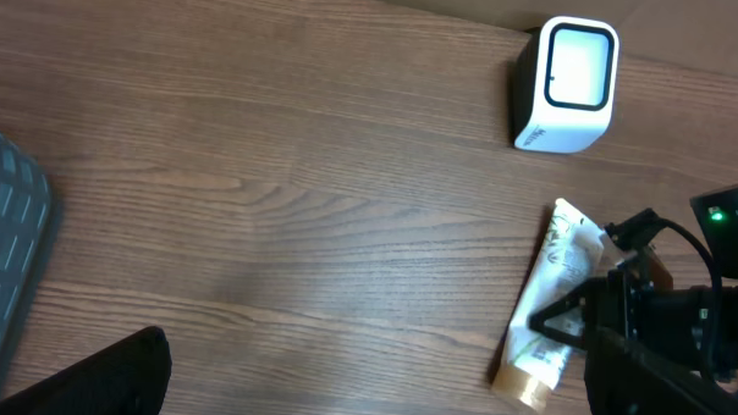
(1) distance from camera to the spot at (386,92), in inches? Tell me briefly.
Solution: The distance from the camera to the spot at (386,92) is 18.0in.
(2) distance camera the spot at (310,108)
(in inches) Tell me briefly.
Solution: The camera sees the spot at (310,108) at a depth of 17.3in.
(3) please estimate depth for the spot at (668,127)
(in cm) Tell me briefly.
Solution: The estimated depth of the spot at (668,127) from the camera is 49.9cm.
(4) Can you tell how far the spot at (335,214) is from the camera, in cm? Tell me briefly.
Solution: Measured from the camera, the spot at (335,214) is 41.0cm away.
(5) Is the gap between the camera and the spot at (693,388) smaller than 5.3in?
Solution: Yes.
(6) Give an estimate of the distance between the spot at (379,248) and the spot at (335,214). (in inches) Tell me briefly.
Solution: Going straight from the spot at (379,248) to the spot at (335,214) covers 2.3in.
